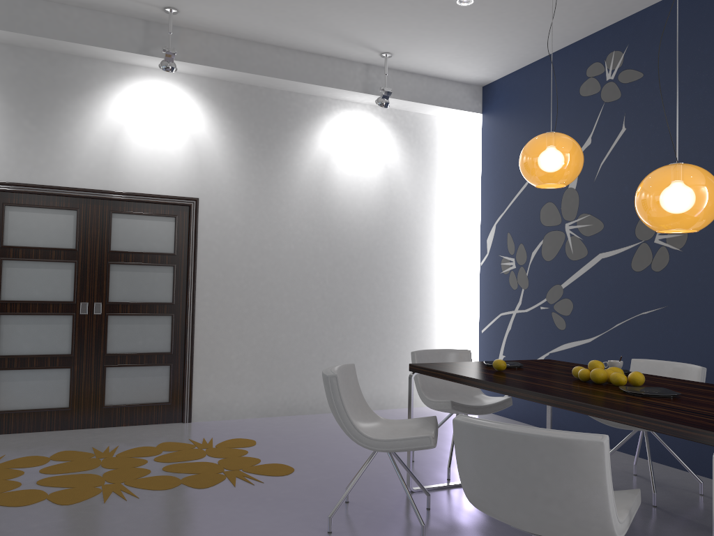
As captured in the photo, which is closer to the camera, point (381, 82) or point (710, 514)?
point (710, 514)

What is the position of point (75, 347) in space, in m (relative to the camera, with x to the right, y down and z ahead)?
(-2.40, 0.68, 5.28)

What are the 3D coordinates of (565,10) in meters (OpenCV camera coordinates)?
(1.67, -2.05, 4.94)

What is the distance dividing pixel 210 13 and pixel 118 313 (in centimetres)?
267

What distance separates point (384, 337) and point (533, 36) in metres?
3.22

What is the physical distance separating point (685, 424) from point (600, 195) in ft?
11.1

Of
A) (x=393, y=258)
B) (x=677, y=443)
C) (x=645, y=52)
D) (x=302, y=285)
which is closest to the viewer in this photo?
(x=677, y=443)

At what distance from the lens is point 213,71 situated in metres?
5.64

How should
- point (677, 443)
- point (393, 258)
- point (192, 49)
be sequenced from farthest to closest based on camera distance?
point (393, 258) > point (192, 49) > point (677, 443)

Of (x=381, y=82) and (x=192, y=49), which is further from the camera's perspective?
(x=381, y=82)

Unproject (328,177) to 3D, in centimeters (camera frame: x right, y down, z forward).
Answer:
(-29, -92, 629)

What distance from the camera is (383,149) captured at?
21.6 ft

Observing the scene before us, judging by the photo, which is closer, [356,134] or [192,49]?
[192,49]

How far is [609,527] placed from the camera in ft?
6.29

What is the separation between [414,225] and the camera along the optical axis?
6709 mm

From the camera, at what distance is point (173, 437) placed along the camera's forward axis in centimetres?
508

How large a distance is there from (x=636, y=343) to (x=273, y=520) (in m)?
3.13

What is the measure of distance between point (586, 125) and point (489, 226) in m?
1.55

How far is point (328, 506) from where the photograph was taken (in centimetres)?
352

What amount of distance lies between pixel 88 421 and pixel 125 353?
2.11ft

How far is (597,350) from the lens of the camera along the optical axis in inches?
204

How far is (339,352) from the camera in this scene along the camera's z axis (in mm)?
6294

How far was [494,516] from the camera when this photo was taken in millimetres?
2133
